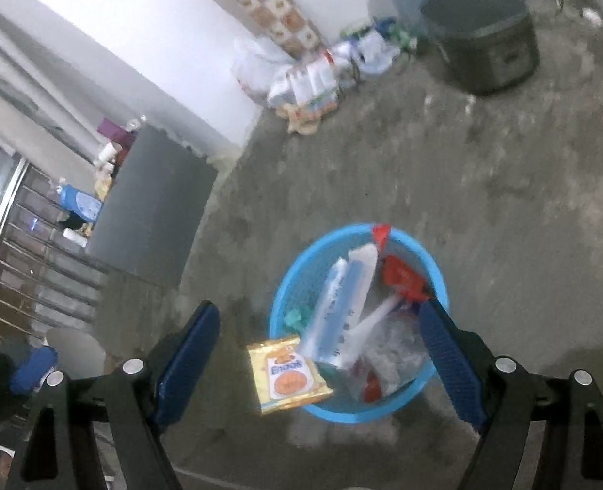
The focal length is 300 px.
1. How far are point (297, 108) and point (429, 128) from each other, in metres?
Approximately 0.476 metres.
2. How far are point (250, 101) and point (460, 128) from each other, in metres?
Approximately 0.929 metres.
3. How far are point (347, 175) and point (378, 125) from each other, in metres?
Approximately 0.173 metres.
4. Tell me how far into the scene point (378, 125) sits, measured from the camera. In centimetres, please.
Close to 74.8 centimetres.
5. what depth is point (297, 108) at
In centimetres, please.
Close to 93.3 centimetres.
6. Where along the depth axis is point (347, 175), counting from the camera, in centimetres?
The camera is 74.6 centimetres from point (347, 175).
